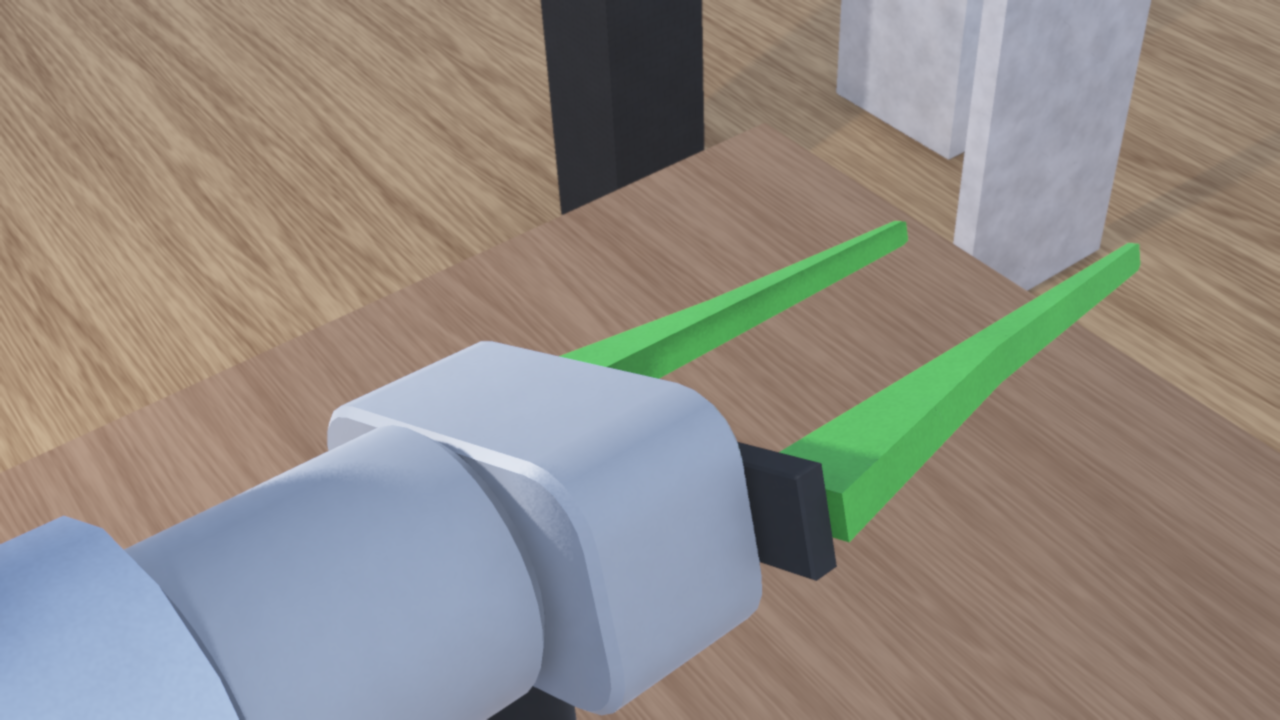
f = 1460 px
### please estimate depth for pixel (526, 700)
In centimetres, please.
About 42 cm.

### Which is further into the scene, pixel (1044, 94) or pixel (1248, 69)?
Pixel (1248, 69) is more distant.

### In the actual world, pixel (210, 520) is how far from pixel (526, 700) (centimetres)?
About 23 cm, straight-line.

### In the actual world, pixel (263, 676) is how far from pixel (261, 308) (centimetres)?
I get 188 cm.

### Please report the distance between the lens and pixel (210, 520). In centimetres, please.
About 21 cm from the camera.

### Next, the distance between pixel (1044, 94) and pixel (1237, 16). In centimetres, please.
Roughly 96 cm.

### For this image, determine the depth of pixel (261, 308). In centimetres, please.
201 cm.

